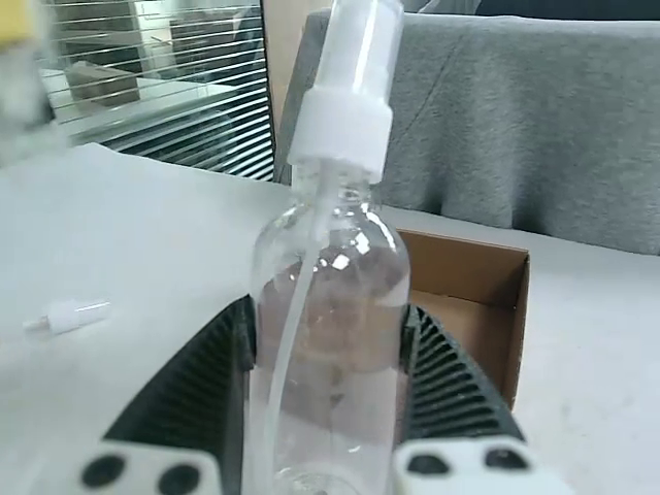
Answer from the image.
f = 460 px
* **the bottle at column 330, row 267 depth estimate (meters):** 0.117
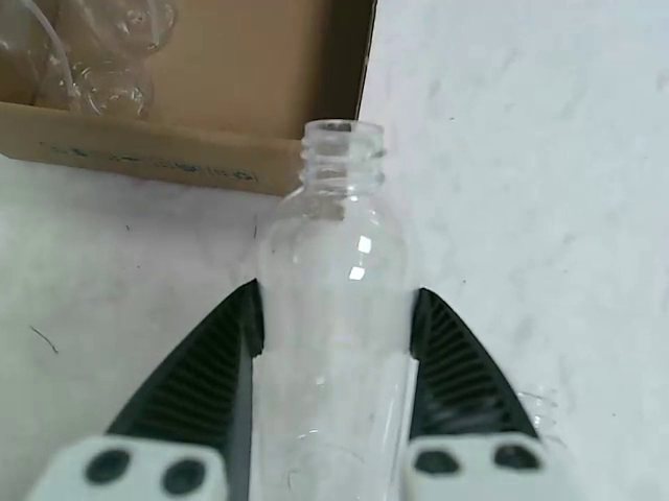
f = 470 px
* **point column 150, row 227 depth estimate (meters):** 0.208
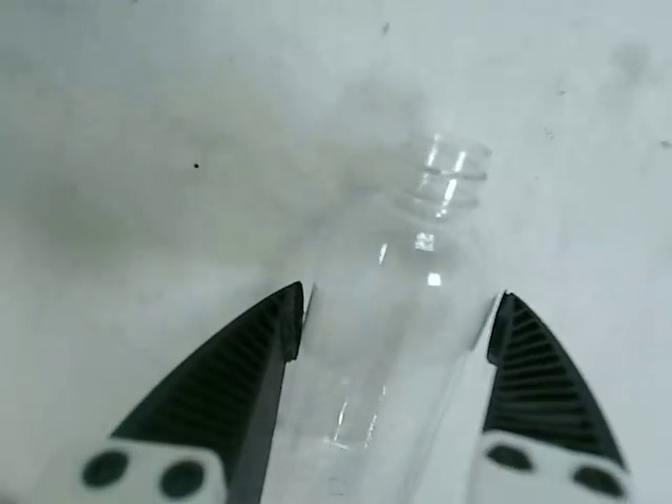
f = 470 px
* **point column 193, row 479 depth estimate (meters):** 0.072
